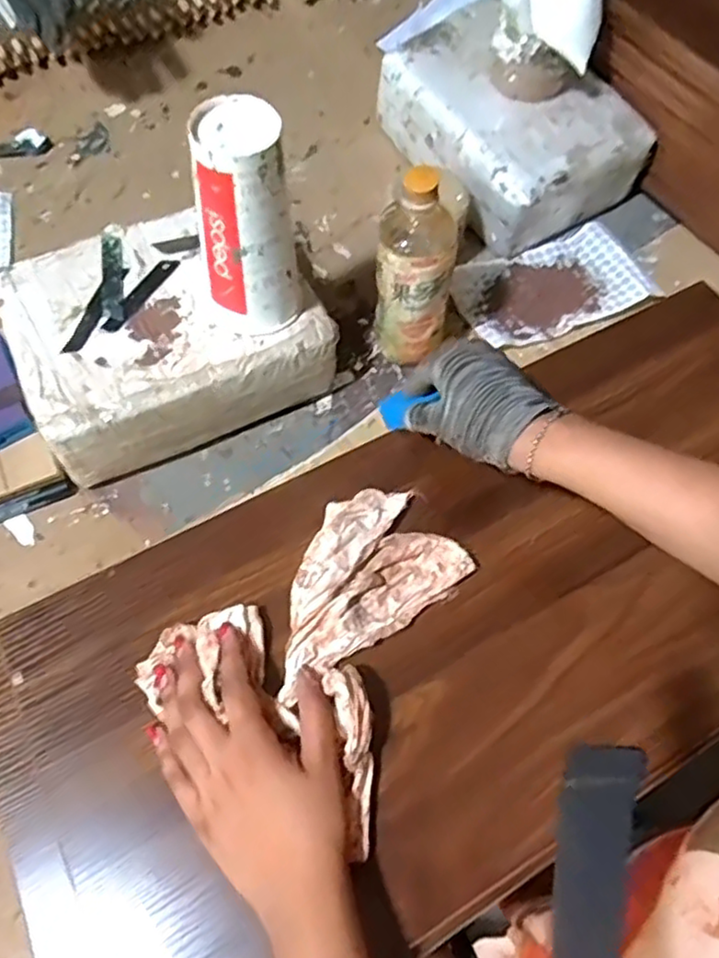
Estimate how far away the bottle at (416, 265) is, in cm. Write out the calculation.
Endpoints: (419, 166), (413, 366)
Actual size ≈ 19.2 cm
Size in the image = √((419 − 413)² + (366 − 166)²) = 200 px
Focal length ≈ 660 px
Depth = focal length × actual size ÷ size in the image = 660 × 19.2 ÷ 200 = 63.4 cm
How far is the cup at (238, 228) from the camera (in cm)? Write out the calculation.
Endpoints: (230, 95), (259, 334)
Actual size ≈ 19.5 cm
Size in the image = √((259 − 230)² + (334 − 95)²) = 241 px
Depth = focal length × actual size ÷ size in the image = 660 × 19.5 ÷ 241 = 53.4 cm
